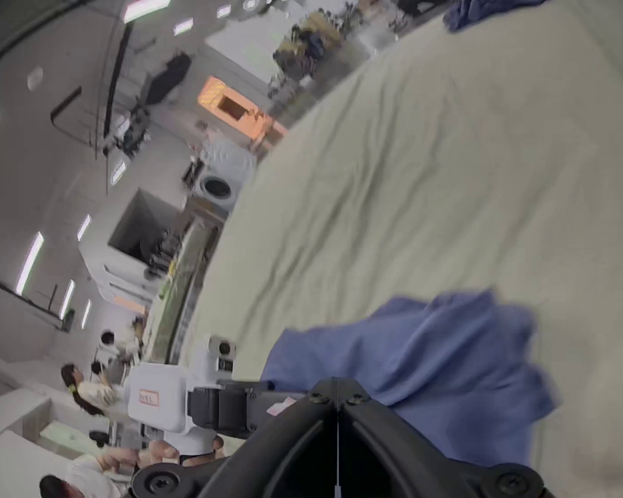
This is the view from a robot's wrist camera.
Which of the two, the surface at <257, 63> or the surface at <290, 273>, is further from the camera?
surface at <257, 63>

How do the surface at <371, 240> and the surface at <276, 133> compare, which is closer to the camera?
surface at <371, 240>

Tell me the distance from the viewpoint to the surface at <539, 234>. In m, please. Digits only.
0.14

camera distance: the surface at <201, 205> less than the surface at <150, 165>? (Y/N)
Y

